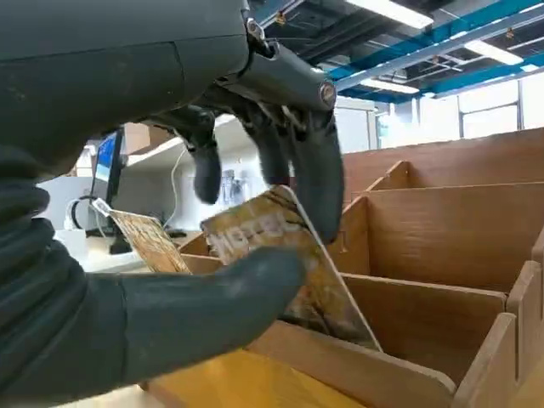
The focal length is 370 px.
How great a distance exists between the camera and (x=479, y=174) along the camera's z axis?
0.196 m

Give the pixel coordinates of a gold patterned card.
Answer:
(322, 290)

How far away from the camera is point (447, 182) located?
0.694ft

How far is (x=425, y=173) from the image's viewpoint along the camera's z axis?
0.221 meters

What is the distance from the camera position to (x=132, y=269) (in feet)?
2.036

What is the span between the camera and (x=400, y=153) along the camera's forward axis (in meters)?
0.232

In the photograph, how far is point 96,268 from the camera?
1.930 ft

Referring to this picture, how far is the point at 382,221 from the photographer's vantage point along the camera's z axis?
208 millimetres
